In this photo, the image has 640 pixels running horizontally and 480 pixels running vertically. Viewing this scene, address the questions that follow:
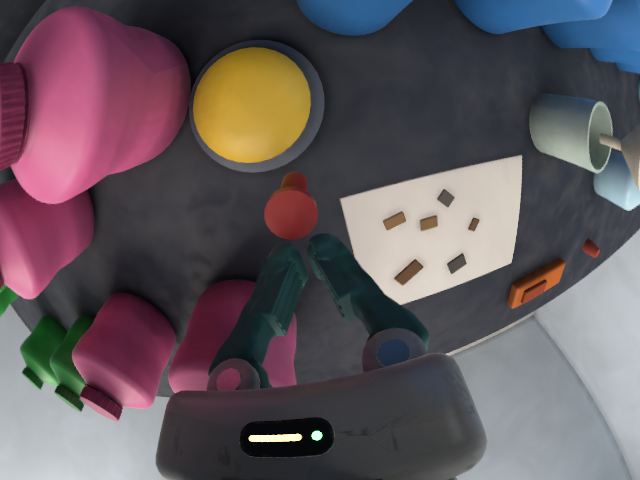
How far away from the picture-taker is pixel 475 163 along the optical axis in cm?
18.8

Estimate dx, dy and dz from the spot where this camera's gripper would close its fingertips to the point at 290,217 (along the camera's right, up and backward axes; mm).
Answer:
(-7, 18, 13)

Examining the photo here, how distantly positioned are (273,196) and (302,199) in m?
0.013

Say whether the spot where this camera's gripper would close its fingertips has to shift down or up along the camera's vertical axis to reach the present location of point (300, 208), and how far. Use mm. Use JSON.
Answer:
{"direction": "up", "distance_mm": 22}

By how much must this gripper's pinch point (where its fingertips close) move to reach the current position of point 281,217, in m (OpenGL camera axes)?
(-0.011, 0.018, 0.014)

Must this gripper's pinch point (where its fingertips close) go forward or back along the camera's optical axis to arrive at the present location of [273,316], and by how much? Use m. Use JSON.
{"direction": "back", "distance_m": 0.035}

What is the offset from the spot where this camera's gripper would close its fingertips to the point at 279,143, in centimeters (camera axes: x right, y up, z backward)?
(-1.9, 7.0, -2.5)

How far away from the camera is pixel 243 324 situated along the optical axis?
0.086m

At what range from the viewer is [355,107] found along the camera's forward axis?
0.164 m

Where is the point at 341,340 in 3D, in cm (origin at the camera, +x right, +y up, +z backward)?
(2.6, -12.4, -28.5)

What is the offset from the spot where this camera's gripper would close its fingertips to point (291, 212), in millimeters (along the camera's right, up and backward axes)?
(-6, 20, 15)

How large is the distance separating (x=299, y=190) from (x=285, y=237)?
0.076 feet

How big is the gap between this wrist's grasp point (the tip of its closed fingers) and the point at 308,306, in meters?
0.145

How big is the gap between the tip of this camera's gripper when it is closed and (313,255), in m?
0.015

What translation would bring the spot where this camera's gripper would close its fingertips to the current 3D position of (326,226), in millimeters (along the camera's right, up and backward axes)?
(12, 20, -87)

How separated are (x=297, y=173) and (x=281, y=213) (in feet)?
0.167

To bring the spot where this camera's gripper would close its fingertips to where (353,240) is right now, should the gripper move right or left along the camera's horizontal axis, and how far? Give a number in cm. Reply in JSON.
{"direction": "right", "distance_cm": 3.6}

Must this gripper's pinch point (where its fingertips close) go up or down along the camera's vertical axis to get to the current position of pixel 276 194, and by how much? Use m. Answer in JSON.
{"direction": "up", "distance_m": 0.028}

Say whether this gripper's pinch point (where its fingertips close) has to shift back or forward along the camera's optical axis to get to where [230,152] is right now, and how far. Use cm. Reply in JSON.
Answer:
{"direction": "forward", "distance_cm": 2.5}

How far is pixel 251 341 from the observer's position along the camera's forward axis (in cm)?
8.0
